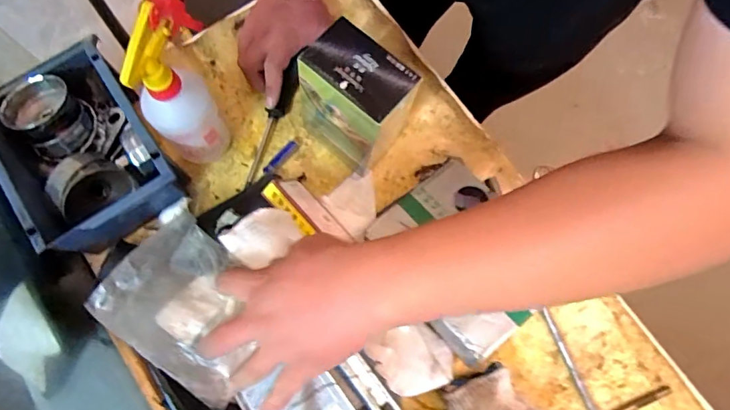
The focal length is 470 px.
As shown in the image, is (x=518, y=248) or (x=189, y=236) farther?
(x=189, y=236)

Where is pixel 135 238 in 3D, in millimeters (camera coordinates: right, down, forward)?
(-285, 42, 565)

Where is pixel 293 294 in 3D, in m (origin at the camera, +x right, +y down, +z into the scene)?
(-0.055, 0.068, 0.354)

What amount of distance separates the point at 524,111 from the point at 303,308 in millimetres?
1495

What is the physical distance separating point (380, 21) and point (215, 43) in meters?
0.227

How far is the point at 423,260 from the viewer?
32.8 cm

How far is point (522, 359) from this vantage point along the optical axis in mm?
586

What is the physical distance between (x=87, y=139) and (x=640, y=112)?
157.9 centimetres

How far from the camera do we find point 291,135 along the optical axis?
0.606 meters

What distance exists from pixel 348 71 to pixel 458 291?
0.228 metres

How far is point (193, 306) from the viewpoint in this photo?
0.455 m

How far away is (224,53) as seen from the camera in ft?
2.025

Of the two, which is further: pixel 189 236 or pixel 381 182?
pixel 381 182

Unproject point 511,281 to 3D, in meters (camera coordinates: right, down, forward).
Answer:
(0.092, 0.048, 0.310)

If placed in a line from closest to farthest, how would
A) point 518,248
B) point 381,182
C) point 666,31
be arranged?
point 518,248, point 381,182, point 666,31

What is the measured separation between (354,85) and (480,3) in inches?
16.52

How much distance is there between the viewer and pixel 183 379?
1.388 feet

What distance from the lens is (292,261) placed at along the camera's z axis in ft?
1.253

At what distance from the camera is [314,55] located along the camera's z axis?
0.437 m

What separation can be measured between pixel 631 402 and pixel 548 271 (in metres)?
0.388

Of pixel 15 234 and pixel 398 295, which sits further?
pixel 15 234

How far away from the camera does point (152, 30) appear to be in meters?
0.367

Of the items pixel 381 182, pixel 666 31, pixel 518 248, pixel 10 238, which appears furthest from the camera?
pixel 666 31
